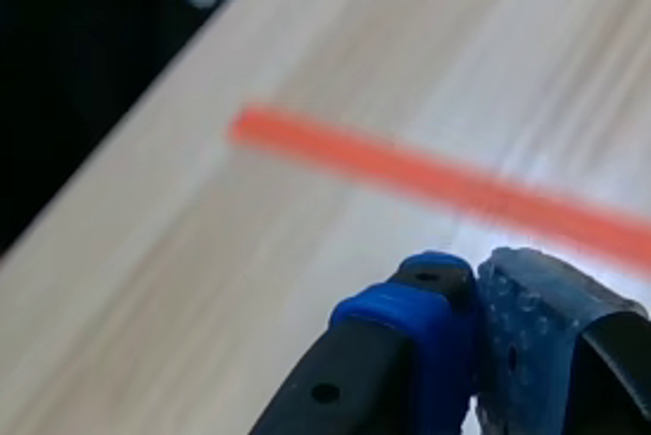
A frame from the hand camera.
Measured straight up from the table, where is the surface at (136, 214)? 0.0cm
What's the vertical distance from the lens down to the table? 27.4cm
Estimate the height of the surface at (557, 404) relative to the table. 19.4cm
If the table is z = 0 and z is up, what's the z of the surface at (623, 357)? 20.1cm
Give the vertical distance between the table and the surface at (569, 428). 19.2cm
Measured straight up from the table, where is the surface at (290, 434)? 21.1cm
